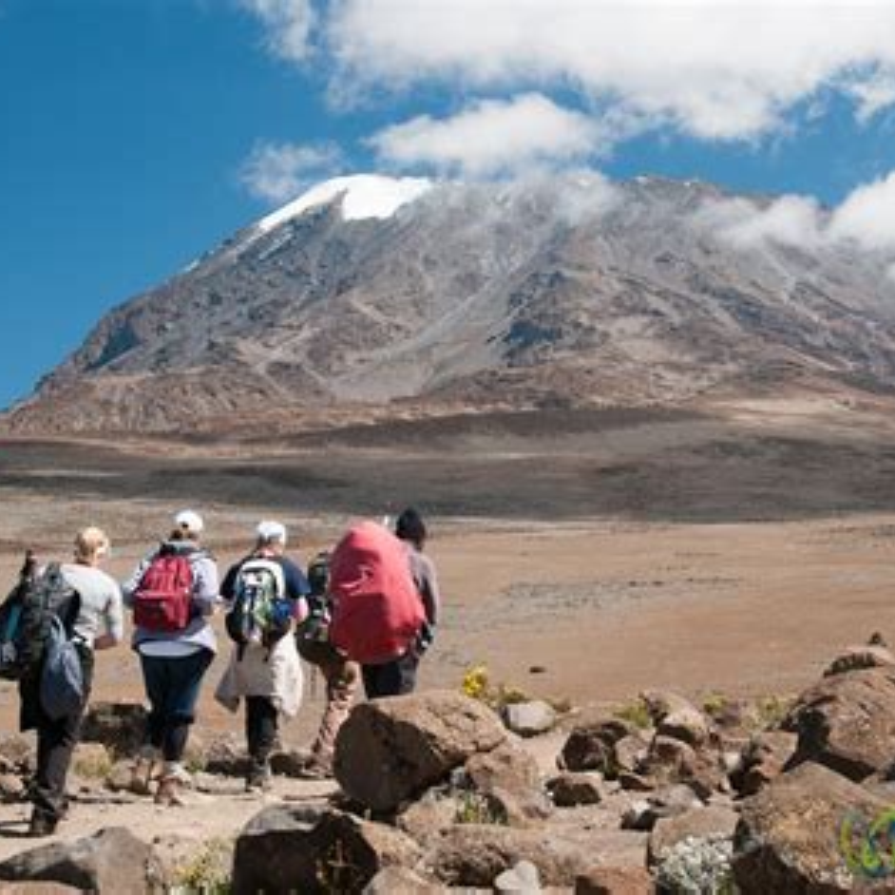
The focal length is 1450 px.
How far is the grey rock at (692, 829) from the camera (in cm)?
553.5
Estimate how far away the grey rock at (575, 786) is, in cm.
765.6
